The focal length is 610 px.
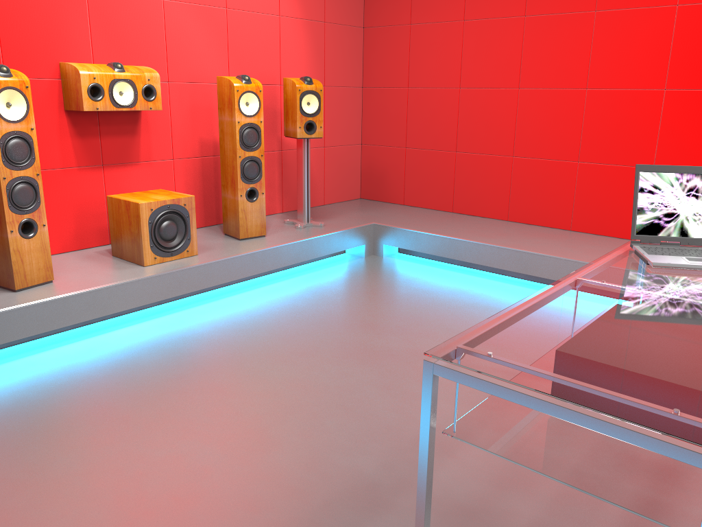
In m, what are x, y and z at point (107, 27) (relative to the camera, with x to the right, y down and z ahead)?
(-1.44, -1.40, 3.60)

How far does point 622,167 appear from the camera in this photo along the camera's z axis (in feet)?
13.6

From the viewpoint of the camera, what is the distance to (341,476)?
1972 millimetres

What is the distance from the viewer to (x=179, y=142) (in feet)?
13.5

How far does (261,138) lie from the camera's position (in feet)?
13.0

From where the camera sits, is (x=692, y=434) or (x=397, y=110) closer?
(x=692, y=434)

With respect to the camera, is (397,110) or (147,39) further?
(397,110)

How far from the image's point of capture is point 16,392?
2484 mm

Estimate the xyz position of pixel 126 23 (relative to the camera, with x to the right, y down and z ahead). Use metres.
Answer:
(-1.36, -1.45, 3.68)

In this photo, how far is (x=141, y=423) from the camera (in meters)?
2.27

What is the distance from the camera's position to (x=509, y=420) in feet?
4.58

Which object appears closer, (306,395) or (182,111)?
(306,395)

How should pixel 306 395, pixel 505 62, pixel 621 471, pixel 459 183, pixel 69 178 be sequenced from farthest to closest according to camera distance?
1. pixel 459 183
2. pixel 505 62
3. pixel 69 178
4. pixel 306 395
5. pixel 621 471

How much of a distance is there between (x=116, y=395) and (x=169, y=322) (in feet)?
2.70

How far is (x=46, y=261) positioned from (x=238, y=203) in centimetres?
126

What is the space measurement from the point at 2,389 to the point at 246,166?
6.47 ft

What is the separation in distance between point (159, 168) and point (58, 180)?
0.67 meters

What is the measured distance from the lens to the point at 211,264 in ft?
11.5

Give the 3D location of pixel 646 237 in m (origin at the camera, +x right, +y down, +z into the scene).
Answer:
(1.02, -0.09, 2.10)

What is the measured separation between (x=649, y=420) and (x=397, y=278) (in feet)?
10.3

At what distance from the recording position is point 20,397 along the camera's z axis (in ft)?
8.02

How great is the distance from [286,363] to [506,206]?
2.64 meters

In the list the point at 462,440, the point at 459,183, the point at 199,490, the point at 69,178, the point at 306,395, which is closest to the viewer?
the point at 462,440
